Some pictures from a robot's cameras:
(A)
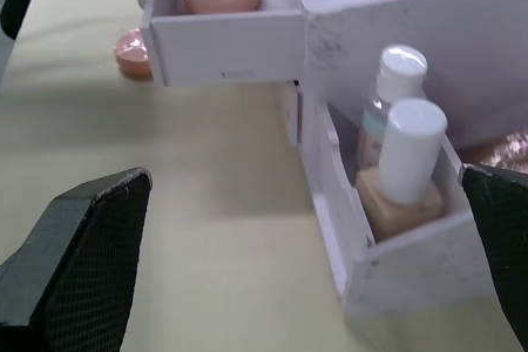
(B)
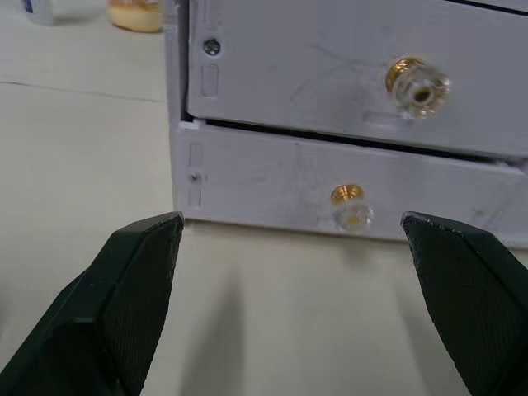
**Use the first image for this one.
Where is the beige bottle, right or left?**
right

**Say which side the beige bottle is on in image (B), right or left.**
left

